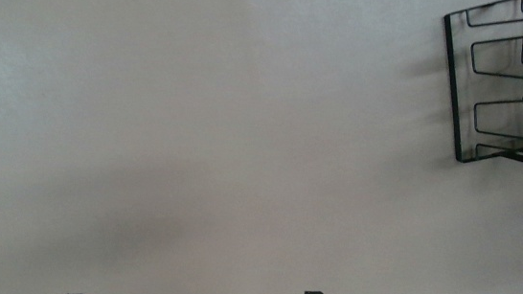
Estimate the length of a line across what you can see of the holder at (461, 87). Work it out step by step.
Actual span: about 23.2 cm
Edge pixels: (483, 5), (483, 159)
Apparent span = 159 - 5 = 154 px
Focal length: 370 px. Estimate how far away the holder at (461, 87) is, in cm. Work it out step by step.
Depth = focal length * actual span / apparent span = 370 * 23.2 / 154 = 55.7 cm
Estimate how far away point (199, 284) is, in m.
0.64
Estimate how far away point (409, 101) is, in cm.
56.7
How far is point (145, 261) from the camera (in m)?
0.63
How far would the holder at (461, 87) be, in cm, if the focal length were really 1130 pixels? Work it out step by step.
Depth = focal length * actual span / apparent span = 1130 * 23.2 / 154 = 170.2 cm
